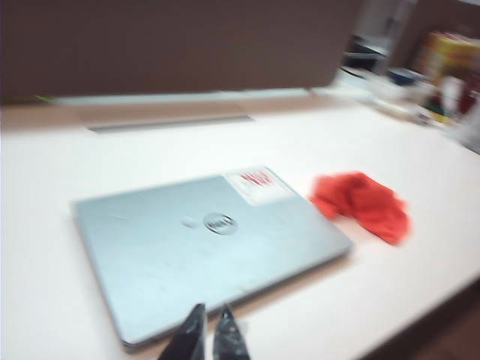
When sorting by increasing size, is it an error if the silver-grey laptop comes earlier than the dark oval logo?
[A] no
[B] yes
B
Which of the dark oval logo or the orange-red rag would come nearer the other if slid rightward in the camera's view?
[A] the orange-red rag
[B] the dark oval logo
B
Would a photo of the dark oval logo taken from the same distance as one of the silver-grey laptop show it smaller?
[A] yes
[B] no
A
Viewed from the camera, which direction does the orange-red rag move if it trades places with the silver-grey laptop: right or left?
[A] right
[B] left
B
